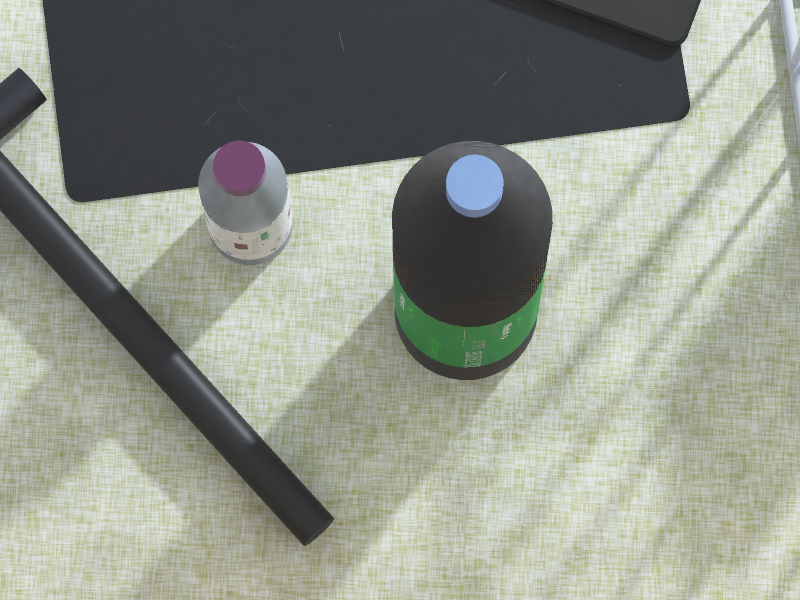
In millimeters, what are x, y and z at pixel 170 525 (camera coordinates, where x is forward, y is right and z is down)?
(2043, -139, 136)

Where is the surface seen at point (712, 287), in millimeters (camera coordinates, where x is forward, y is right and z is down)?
(2074, 192, -8)

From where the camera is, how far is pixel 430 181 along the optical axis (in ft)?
5.95

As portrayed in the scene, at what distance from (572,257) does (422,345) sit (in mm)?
129

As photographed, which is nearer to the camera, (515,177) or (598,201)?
(515,177)

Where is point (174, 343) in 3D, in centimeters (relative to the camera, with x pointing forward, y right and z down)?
(205.0, -13.7, 2.6)

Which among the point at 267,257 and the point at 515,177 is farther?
the point at 267,257

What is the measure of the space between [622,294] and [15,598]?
413mm

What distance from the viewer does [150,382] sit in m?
2.06

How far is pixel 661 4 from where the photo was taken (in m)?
2.10

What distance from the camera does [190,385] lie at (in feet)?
6.68

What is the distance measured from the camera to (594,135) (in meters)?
2.10

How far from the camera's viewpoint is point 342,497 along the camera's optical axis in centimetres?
204.7

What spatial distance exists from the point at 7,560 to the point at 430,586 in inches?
10.07

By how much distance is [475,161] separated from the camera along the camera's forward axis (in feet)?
5.81

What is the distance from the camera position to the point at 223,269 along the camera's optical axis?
2078mm

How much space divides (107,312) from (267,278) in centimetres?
10.2

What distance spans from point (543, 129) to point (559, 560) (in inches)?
10.60

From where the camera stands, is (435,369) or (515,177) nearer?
(515,177)

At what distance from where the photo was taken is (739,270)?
2.08 meters

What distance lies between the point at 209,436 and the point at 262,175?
7.16 inches
